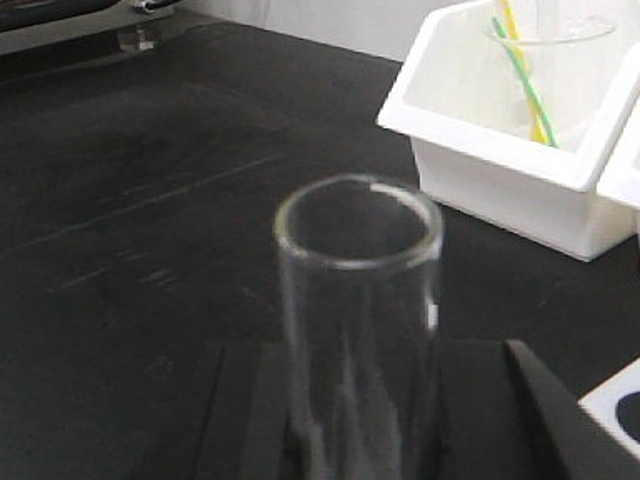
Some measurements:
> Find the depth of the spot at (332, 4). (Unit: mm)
890
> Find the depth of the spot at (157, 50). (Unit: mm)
974
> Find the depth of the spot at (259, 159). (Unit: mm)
656
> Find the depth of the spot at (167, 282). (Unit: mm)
496
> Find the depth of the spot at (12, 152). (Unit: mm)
726
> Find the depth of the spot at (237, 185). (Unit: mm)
616
